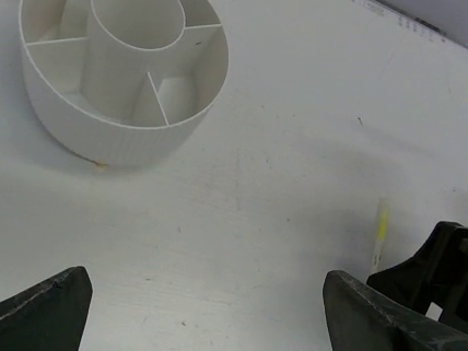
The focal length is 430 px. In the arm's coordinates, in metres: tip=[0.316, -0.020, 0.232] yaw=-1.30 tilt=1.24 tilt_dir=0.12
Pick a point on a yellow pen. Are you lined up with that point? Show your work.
Yellow pen: pixel (381, 236)
Spot straight below the gripper: (107, 331)
Error right in the picture ≈ 0.277 m
Error up in the picture ≈ 0.110 m
Picture right, in the arm's axes = (cos(yaw), sin(yaw)) = (cos(-1.30), sin(-1.30)) = (0.267, -0.964)
Picture up, in the arm's axes = (-sin(yaw), cos(yaw)) = (0.964, 0.267)
Move = error right × picture right + error up × picture up = 0.277 × (0.267, -0.964) + 0.110 × (0.964, 0.267) = (0.180, -0.238) m
New position = tip + move = (0.316, -0.020) + (0.180, -0.238) = (0.496, -0.258) m
Length of the move = √(0.180² + (-0.238)²) = 0.298 m
Lined up (within 0.02 m)? 0.298 ≥ 0.02, so no
